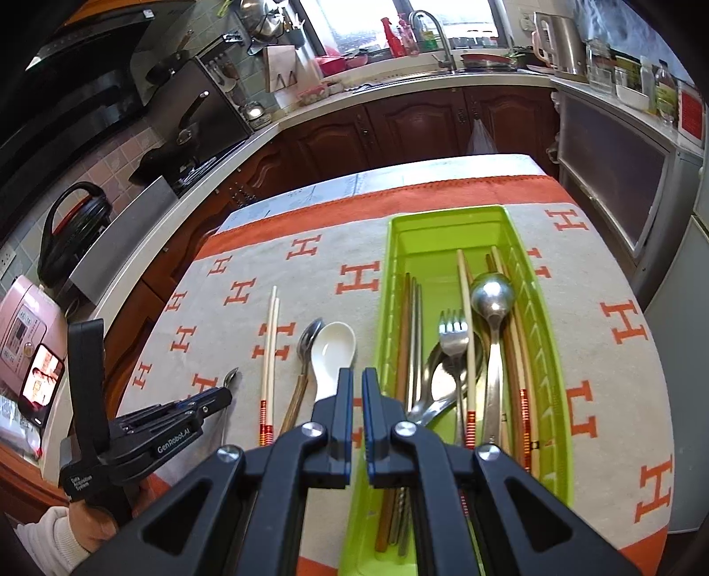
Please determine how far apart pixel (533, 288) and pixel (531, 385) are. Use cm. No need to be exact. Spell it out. Seven centimetres.
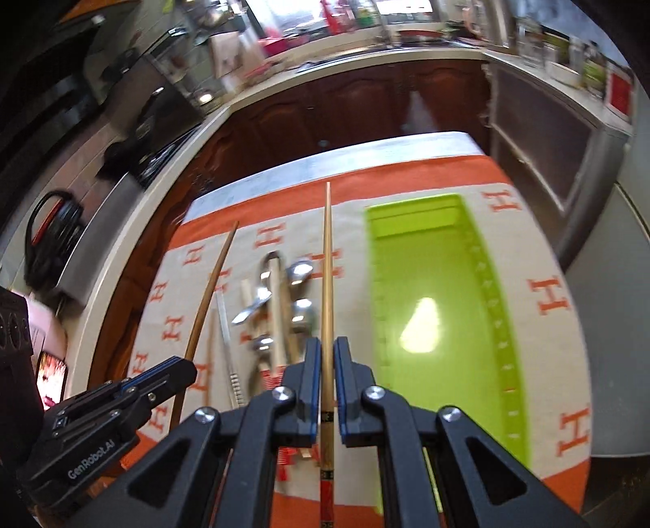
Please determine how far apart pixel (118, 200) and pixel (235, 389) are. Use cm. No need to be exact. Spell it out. Fifty-six centimetres.
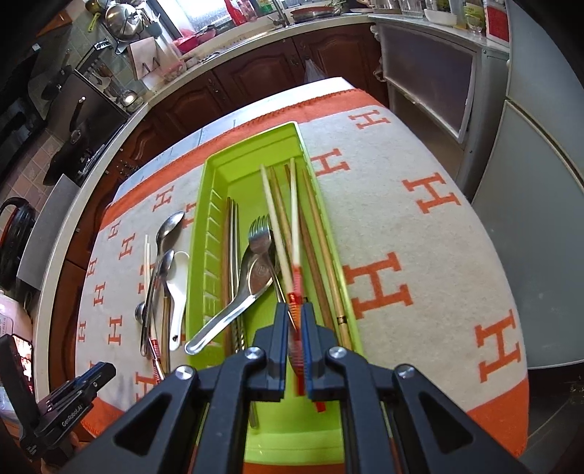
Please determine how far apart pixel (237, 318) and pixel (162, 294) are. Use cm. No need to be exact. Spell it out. Twelve centimetres.
